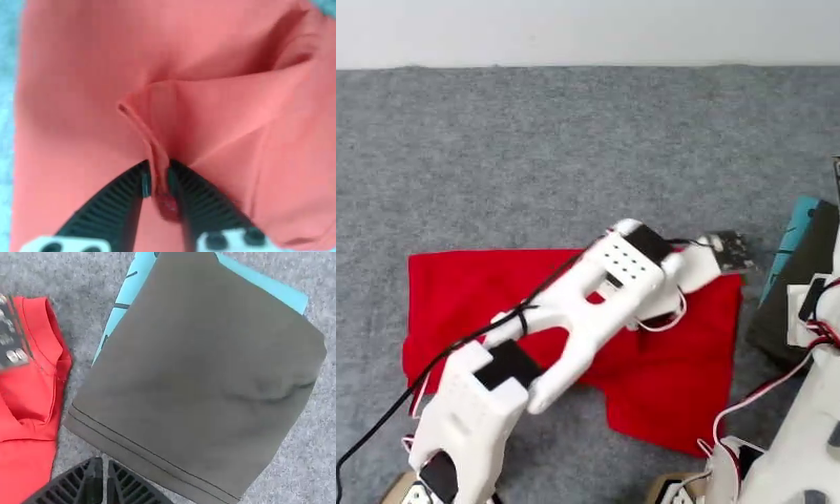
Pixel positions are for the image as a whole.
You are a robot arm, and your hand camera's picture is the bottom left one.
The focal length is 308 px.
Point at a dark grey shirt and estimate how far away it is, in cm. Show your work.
Location: (199, 381)
Edges: (105, 328), (295, 420)
Size in the image = √((295 − 105)² + (420 − 328)²) = 211 px
True size ≈ 16.9 cm
Distance from the camera = focal length × true size ÷ size in the image = 308 × 16.9 ÷ 211 = 24.7 cm
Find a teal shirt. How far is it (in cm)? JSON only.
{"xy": [135, 279], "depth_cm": 24.6}
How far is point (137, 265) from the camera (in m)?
0.246
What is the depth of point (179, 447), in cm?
23.6
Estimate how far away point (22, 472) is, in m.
0.271
